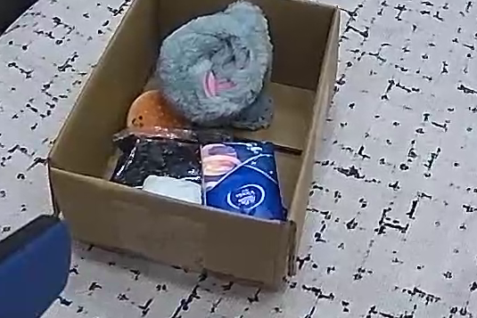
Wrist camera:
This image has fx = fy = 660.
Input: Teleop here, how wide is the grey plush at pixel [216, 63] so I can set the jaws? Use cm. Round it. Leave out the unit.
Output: 8
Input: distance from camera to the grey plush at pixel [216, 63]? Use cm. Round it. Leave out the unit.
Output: 46
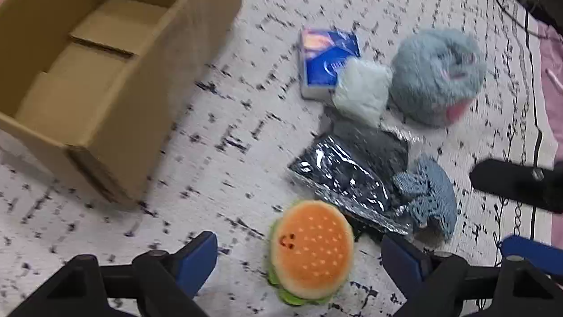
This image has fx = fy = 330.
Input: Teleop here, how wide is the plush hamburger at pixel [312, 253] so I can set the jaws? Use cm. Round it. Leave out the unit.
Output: 5
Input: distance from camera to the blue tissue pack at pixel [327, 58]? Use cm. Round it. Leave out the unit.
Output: 25
